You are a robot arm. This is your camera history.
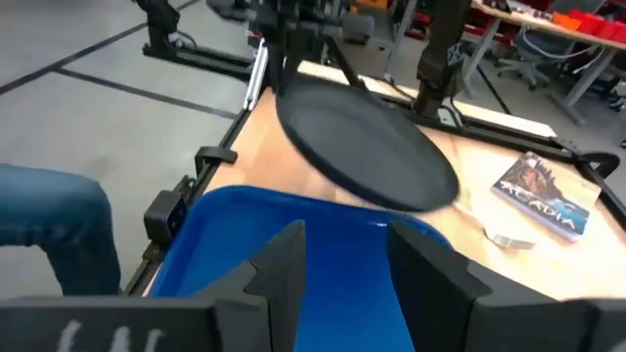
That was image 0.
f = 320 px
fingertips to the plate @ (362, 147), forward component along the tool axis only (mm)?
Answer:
approximately 256 mm
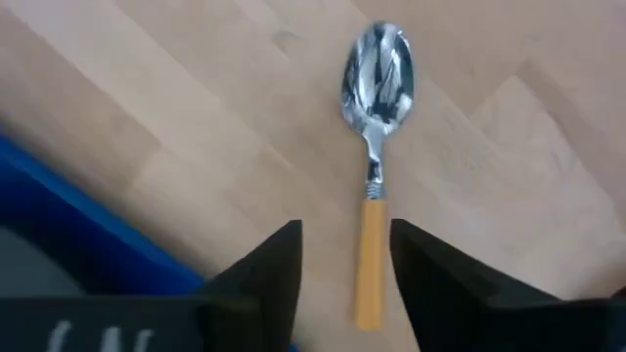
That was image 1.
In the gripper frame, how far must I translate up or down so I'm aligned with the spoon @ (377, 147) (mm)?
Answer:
up: 7 mm
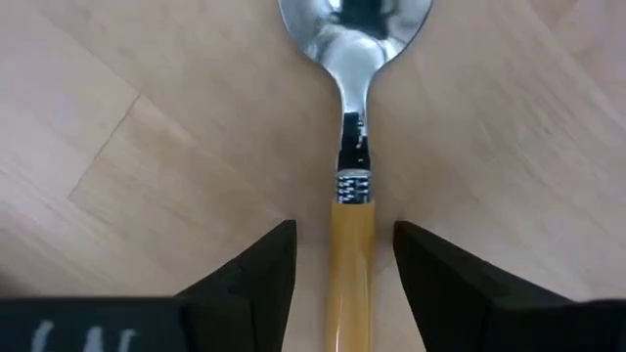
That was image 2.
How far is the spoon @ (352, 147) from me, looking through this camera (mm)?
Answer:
approximately 91 mm
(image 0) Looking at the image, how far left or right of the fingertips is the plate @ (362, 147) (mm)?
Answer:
right: 44 mm
